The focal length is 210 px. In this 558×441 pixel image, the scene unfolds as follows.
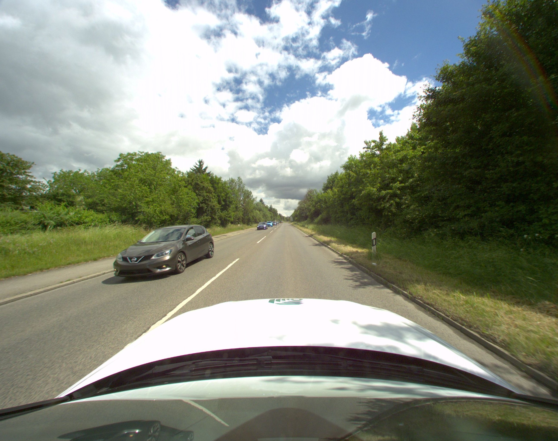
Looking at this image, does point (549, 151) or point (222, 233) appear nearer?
point (549, 151)

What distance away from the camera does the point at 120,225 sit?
60.0 feet

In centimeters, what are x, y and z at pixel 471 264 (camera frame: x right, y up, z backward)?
(445, -105, -493)

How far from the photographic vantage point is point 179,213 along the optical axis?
23568 mm

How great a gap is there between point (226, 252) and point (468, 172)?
10311mm

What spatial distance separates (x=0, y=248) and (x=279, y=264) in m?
11.8

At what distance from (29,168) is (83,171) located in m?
31.0

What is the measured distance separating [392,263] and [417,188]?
7.13 metres

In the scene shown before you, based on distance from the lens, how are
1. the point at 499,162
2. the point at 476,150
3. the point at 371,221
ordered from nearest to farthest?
1. the point at 499,162
2. the point at 476,150
3. the point at 371,221

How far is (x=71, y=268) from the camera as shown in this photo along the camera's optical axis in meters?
7.91

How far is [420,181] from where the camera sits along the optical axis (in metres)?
11.3

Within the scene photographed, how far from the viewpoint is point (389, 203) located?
10809 mm

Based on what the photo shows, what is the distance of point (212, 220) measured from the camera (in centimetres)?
3216

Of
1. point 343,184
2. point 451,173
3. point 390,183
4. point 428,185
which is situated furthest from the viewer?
point 343,184

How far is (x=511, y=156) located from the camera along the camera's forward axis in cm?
599

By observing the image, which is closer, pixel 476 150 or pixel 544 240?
pixel 544 240

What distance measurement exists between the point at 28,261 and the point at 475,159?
57.4 feet

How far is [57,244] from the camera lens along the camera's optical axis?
35.7ft

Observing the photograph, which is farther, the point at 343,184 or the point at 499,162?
the point at 343,184

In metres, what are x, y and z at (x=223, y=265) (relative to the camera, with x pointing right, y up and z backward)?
(-2.05, -1.60, -7.26)

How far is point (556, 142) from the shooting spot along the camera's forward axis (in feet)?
17.6

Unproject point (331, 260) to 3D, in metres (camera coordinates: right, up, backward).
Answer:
(1.82, -1.51, -7.78)

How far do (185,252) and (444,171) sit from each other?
10.3 m
